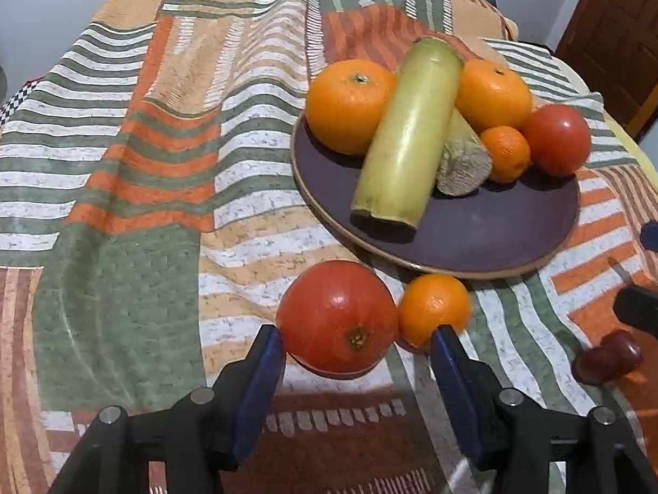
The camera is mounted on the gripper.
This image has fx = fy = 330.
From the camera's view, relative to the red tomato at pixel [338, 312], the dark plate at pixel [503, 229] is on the right.
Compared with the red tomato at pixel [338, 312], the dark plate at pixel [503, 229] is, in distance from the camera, farther.
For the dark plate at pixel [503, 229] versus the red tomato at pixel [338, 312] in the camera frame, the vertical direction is up.
